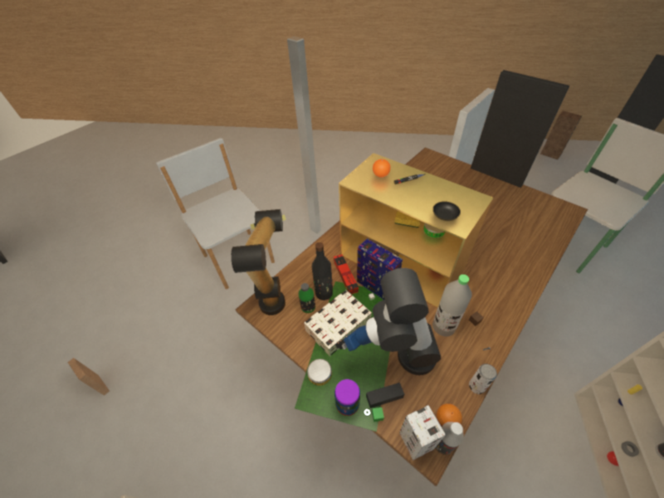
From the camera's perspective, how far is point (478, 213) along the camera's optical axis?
1137 millimetres

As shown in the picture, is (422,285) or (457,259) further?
(422,285)

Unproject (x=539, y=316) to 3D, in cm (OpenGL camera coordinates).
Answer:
(133.1, -43.3, -219.3)

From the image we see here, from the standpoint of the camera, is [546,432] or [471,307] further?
[546,432]

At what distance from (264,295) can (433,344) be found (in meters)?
0.631

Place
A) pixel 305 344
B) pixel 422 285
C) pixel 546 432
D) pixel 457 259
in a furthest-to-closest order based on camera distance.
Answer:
pixel 546 432 > pixel 422 285 > pixel 305 344 > pixel 457 259

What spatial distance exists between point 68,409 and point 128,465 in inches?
20.70

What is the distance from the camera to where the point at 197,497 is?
64.34 inches

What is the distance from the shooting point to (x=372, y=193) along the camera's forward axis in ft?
4.022

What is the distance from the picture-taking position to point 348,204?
1.401 m

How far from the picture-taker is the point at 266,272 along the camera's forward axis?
115.0 cm

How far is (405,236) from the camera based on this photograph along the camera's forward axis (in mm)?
1359

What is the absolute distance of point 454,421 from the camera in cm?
104.3

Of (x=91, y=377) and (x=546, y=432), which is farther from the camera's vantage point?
(x=91, y=377)

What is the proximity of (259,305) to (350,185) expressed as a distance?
0.599 m

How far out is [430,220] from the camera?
112.6cm

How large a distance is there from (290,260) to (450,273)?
5.063 ft

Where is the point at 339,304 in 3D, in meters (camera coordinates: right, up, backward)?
(0.031, -0.215, -1.332)

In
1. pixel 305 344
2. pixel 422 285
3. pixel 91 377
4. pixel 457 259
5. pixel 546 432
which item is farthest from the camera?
pixel 91 377

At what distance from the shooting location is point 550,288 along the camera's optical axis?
91.73 inches

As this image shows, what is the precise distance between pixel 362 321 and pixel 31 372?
2.151m

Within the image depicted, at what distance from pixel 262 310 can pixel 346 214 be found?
0.518m

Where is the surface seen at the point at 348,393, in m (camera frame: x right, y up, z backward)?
(0.050, -0.447, -1.057)
